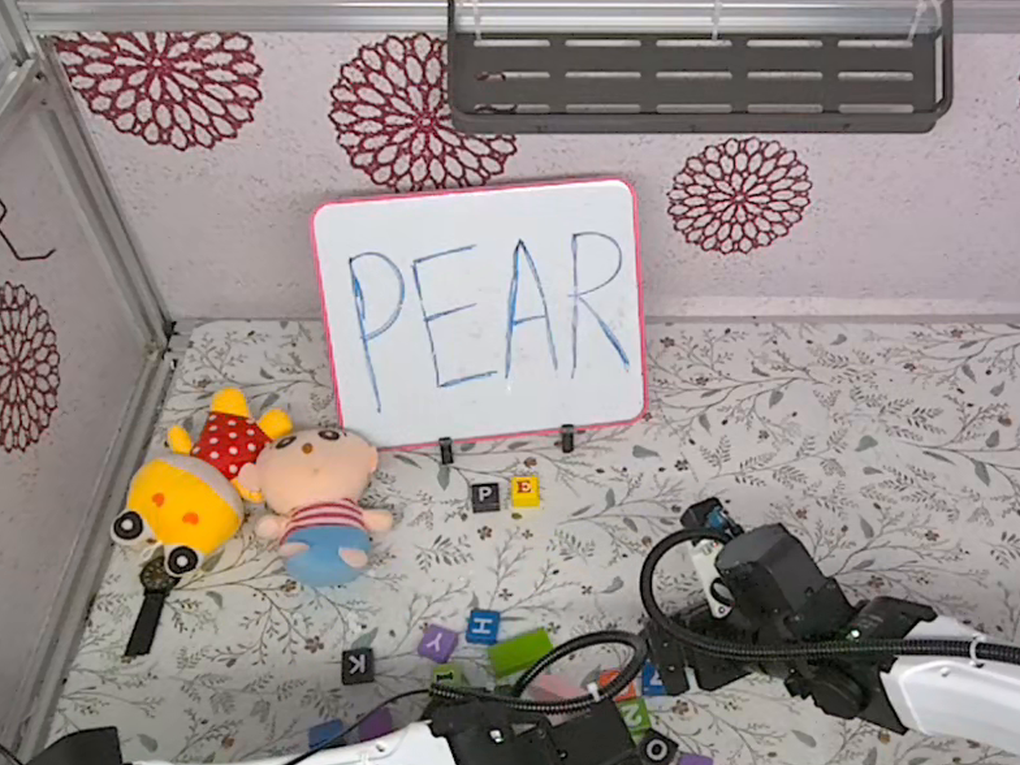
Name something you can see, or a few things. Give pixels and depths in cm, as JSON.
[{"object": "pink framed whiteboard", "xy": [485, 311], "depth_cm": 106.2}, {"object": "yellow red plush toy", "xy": [187, 502], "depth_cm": 98.4}]
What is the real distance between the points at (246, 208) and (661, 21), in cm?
52.9
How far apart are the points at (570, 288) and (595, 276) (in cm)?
3.0
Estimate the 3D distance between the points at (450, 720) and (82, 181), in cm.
80.6
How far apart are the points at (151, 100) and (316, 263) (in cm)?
25.3
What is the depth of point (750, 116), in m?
0.951
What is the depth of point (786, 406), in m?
1.156
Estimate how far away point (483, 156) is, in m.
1.104
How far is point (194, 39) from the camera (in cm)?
98.4
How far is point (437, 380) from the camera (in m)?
1.067
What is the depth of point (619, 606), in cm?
98.8
